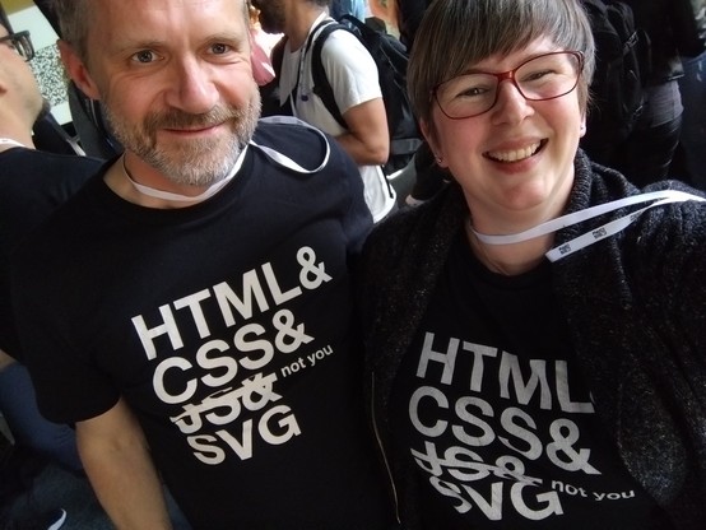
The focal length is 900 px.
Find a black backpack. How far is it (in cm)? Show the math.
Location: (388, 79)
Edges: (320, 24), (419, 144)
Size in pixels = √((419 - 320)² + (144 - 24)²) = 156 px
True size ≈ 40.9 cm
Depth = focal length × true size / size in pixels = 900 × 40.9 / 156 = 236.0 cm
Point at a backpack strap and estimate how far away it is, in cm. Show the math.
Location: (321, 71)
Edges: (324, 21), (342, 126)
Size in pixels = √((342 - 324)² + (126 - 21)²) = 107 px
True size ≈ 25.9 cm
Depth = focal length × true size / size in pixels = 900 × 25.9 / 107 = 217.9 cm
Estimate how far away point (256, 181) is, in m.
1.464
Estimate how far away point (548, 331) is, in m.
1.320
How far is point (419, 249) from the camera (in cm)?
144.6
